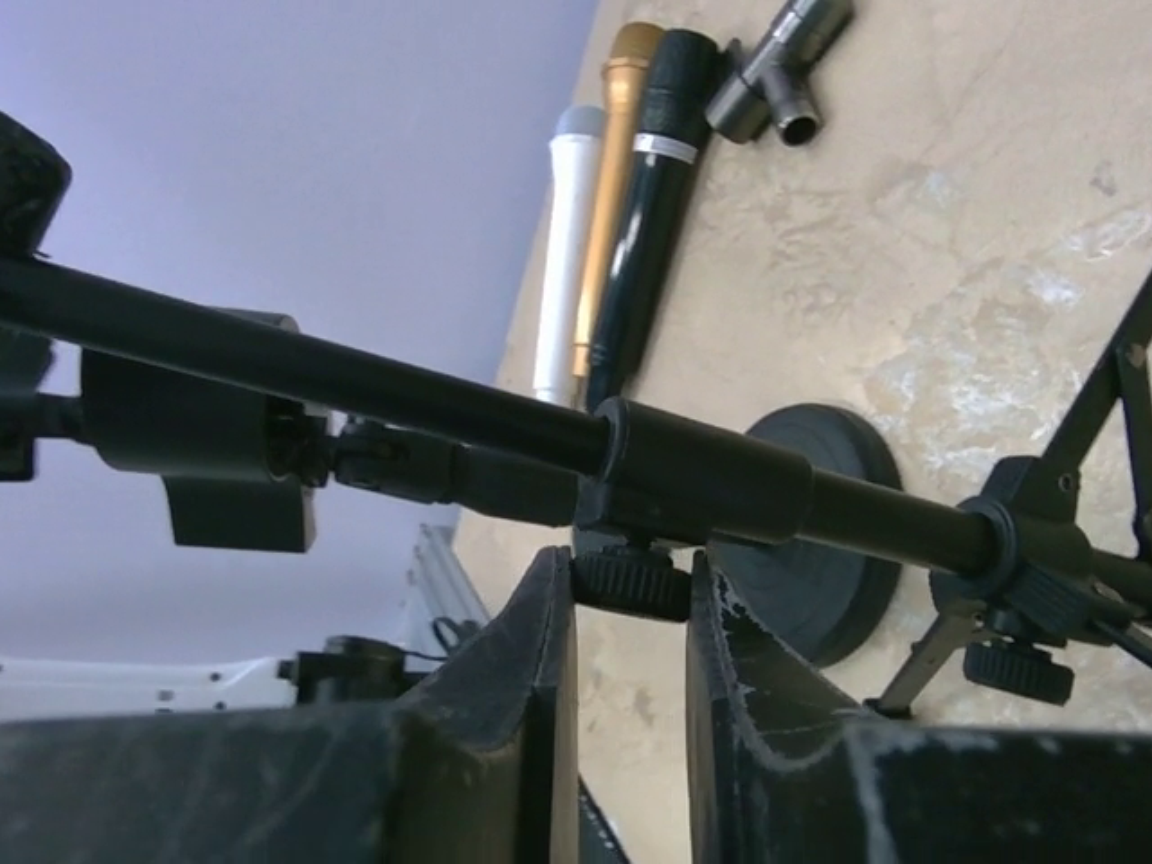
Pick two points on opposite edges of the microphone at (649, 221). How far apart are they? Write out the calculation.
True size ≈ 3.6 cm
Opposite edges: (621, 215), (679, 228)
Size in the image = √((679 − 621)² + (228 − 215)²) = 59 px
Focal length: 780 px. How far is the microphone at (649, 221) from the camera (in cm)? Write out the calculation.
Distance = focal length × true size ÷ size in the image = 780 × 3.6 ÷ 59 = 47.6 cm
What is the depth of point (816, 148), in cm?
37.3
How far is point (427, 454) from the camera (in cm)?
24.7
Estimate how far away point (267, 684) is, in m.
0.484
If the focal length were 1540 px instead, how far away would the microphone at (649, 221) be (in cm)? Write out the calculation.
Distance = focal length × true size ÷ size in the image = 1540 × 3.6 ÷ 59 = 94.0 cm
